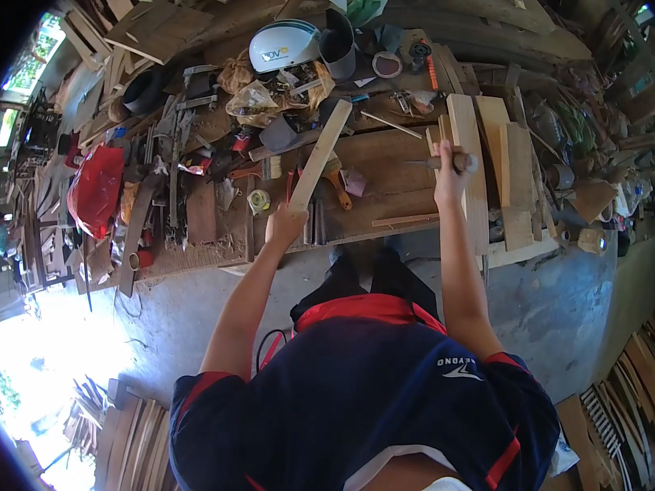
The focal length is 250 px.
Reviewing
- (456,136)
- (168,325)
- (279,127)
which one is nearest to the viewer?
(456,136)

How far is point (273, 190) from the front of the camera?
2.471 ft

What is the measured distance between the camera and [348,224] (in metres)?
0.742

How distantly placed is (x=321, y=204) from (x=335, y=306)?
1.083ft

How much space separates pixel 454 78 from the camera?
27.49 inches

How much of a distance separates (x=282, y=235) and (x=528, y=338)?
1.800 m

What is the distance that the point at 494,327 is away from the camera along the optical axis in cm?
130.7

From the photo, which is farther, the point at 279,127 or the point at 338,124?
the point at 279,127

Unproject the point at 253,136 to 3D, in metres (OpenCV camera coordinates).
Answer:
(-0.240, -0.345, 0.721)

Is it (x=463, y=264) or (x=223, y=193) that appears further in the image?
(x=223, y=193)

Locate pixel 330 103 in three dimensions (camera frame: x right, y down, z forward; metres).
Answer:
(0.003, -0.407, 0.637)

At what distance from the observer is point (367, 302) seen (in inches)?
19.35

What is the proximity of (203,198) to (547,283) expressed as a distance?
2.082 metres

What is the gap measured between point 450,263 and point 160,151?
0.970 metres

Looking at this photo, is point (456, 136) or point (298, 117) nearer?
point (456, 136)

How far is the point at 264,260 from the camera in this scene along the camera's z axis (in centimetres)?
51.0

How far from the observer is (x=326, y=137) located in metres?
0.614

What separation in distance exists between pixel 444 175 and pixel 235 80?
69.5cm

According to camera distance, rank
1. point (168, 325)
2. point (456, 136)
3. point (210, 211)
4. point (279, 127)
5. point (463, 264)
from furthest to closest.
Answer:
1. point (168, 325)
2. point (210, 211)
3. point (279, 127)
4. point (456, 136)
5. point (463, 264)

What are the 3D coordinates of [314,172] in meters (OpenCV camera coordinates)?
(-0.035, -0.181, 0.608)

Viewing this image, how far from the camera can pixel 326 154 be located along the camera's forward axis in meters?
0.612

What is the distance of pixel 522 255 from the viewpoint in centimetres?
124.8

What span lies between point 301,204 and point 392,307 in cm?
31.9
